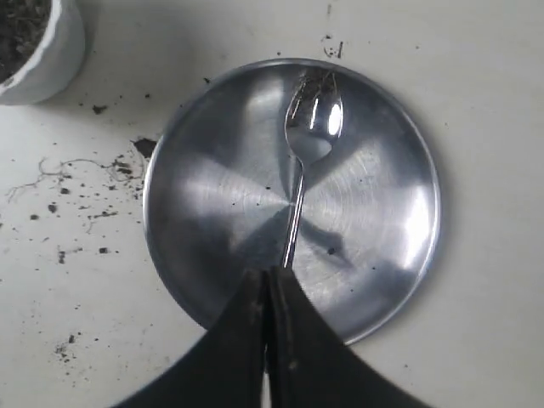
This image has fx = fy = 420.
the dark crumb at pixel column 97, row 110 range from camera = 30.3 centimeters
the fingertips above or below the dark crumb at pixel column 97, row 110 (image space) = Below
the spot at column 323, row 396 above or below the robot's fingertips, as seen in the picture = Below
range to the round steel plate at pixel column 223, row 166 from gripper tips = 18.5 centimeters
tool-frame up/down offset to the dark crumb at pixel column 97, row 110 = Up 1.7 centimeters
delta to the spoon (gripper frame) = Right 3.2 centimeters / up 1.7 centimeters / forward 18.1 centimeters
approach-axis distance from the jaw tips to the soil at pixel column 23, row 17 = 20.7 centimeters
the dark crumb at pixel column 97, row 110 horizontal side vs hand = Left
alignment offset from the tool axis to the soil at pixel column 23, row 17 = Left 16.4 centimeters / up 7.9 centimeters
